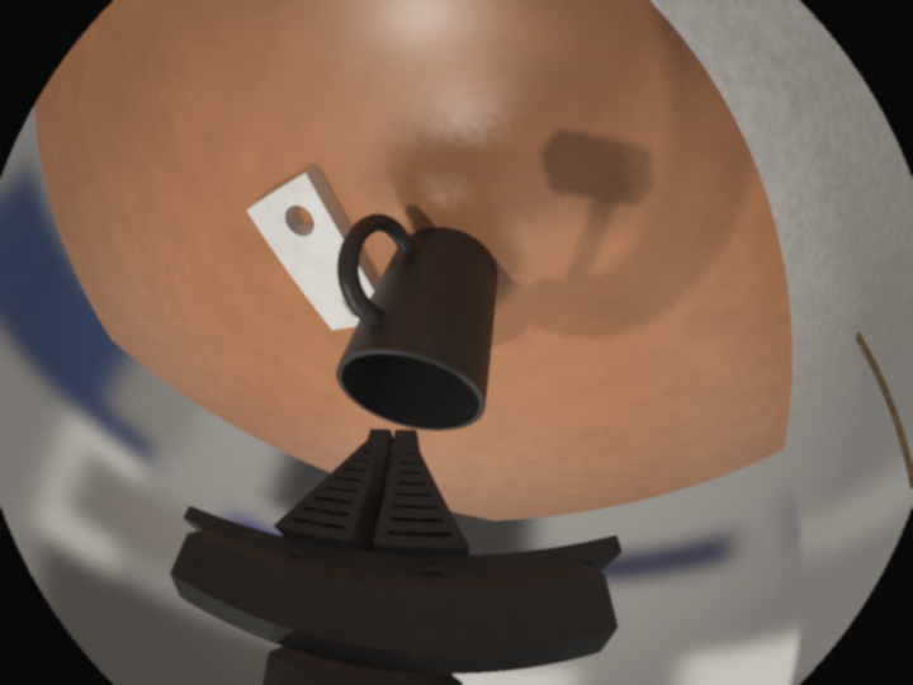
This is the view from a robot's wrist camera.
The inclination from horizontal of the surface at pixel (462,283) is 90°.
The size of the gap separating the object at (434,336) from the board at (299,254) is 12 millimetres.
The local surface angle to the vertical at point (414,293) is 0°.
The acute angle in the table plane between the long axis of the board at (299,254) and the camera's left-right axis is 72°.
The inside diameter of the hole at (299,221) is 25 millimetres.
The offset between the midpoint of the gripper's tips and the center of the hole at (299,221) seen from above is 106 millimetres.
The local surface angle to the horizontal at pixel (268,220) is 0°.
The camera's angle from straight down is 50°.
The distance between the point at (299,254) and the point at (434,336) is 142 millimetres.
